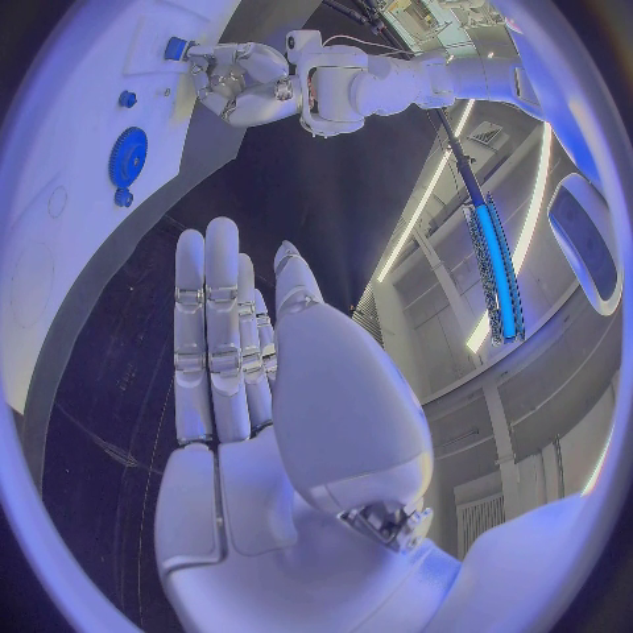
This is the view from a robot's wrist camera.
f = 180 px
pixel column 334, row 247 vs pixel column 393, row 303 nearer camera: pixel column 334, row 247
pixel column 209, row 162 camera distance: 38 cm
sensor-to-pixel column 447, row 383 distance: 191 cm
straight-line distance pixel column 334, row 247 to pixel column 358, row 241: 16 cm
